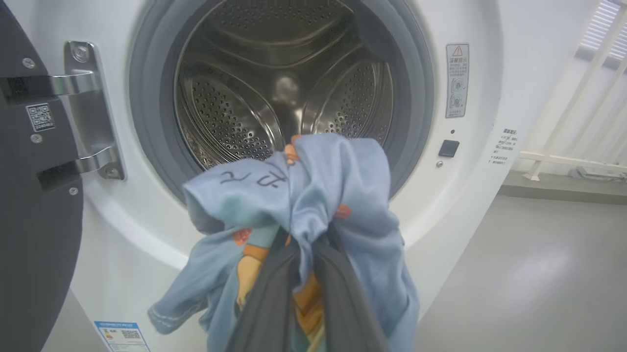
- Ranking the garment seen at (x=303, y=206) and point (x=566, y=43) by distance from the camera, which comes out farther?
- Point (x=566, y=43)
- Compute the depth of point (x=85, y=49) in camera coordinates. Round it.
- 0.20 m
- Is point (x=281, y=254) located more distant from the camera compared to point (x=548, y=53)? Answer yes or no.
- No
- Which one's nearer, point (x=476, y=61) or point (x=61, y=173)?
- Point (x=61, y=173)
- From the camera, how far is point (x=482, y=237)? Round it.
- 0.98 m
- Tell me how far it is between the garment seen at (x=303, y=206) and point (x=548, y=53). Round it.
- 0.35 m
